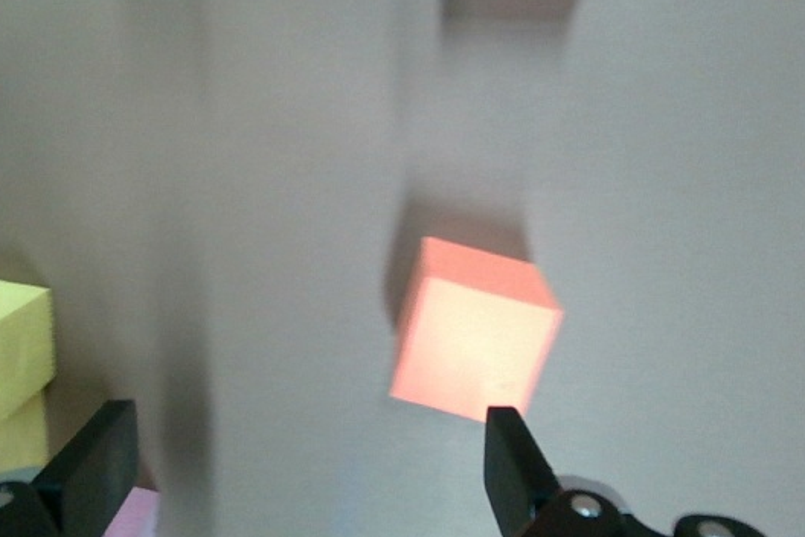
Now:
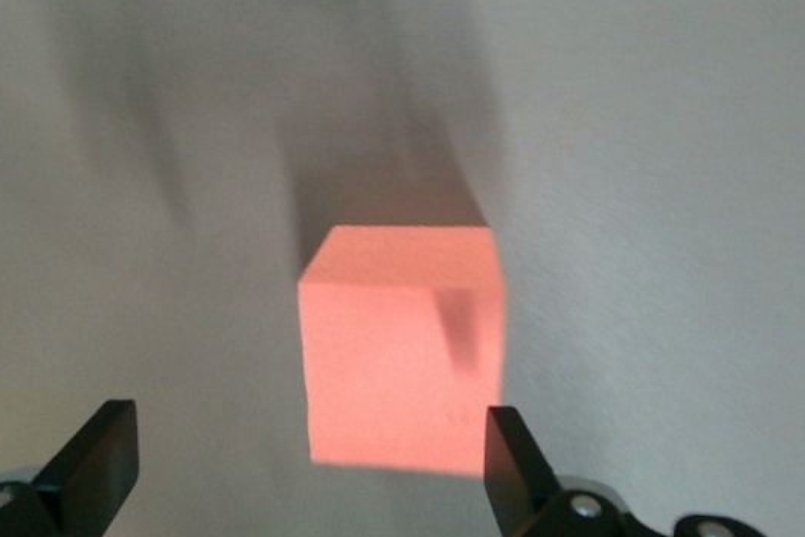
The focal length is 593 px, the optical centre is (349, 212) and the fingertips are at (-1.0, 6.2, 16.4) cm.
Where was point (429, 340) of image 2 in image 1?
[497, 334]
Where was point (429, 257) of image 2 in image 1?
[503, 277]
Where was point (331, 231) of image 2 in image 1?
[426, 239]
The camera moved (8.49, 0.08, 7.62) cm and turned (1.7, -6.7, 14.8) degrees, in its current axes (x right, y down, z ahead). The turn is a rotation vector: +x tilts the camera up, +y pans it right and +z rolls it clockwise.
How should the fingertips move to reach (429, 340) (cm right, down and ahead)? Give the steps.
In image 1: (497, 334)
Lens distortion: small
Corrected for the turn = (497, 334) rotated by (-1.7, 6.7, -14.8) degrees = (604, 304)
Shift in x = 604 - 429 = 175 px
Pixels from centre = 604 - 349 = 255 px
Depth = (focal length * move right - pixels from centre * move ahead) / shift = (593 * 8.49 - 255 * 7.62) / 175 = (5034.57 - 1943.1) / 175 = 3091.47 / 175 = 17.7 cm
Right of the camera = (x - centre x) * depth / focal length = (429 - 349) * 17.7 / 593 = 2.4 cm
Down from the camera = (y - centre y) * depth / focal length = (340 - 212) * 17.7 / 593 = 3.8 cm
From the fingertips = (right, down, depth) - fingertips = (2.4, 3.8, 17.7) - (-1.0, 6.2, 16.4) = (3.4, -2.4, 1.3) cm
Between the fingers? no
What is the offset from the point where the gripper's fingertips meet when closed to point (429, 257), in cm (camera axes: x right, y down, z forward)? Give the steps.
In image 1: (503, 277)
Lens distortion: small
Corrected for the turn = (503, 277) rotated by (-1.7, 6.7, -14.8) degrees = (594, 245)
Shift in x = 594 - 429 = 165 px
Pixels from centre = 594 - 349 = 245 px
Depth = (focal length * move right - pixels from centre * move ahead) / shift = (593 * 8.49 - 245 * 7.62) / 165 = (5034.57 - 1866.9) / 165 = 3167.67 / 165 = 19.2 cm
Right of the camera = (x - centre x) * depth / focal length = (429 - 349) * 19.2 / 593 = 2.6 cm
Down from the camera = (y - centre y) * depth / focal length = (257 - 212) * 19.2 / 593 = 1.5 cm
From the fingertips = (right, down, depth) - fingertips = (2.6, 1.5, 19.2) - (-1.0, 6.2, 16.4) = (3.6, -4.7, 2.8) cm
Between the fingers? no
